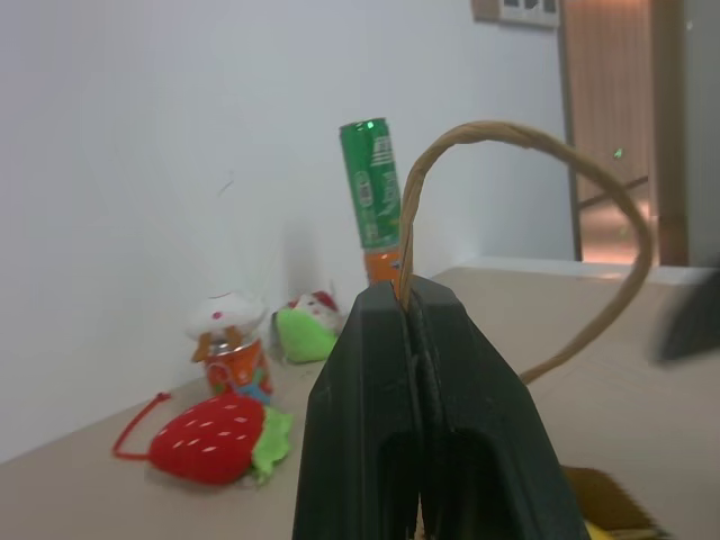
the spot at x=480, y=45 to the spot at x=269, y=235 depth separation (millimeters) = 271
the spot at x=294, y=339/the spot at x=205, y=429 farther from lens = spot at x=294, y=339
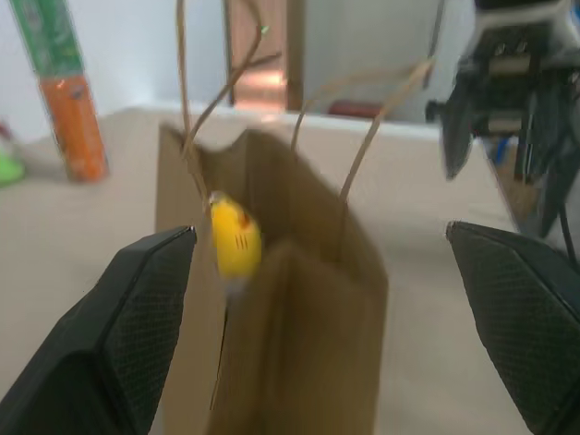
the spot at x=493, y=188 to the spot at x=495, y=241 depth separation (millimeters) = 426
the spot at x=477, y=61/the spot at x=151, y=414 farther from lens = spot at x=477, y=61
